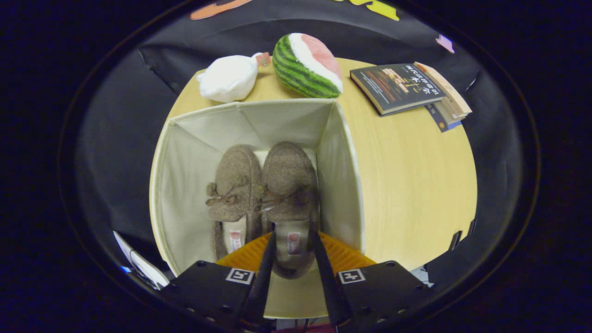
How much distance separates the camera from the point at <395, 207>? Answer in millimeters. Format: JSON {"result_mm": 263}
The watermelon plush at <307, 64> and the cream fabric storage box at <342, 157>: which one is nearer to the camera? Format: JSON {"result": "cream fabric storage box"}
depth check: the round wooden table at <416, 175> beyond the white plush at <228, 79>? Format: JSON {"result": true}
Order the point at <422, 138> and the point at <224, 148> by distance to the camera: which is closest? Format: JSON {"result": "point at <224, 148>"}
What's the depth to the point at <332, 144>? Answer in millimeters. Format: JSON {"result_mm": 160}
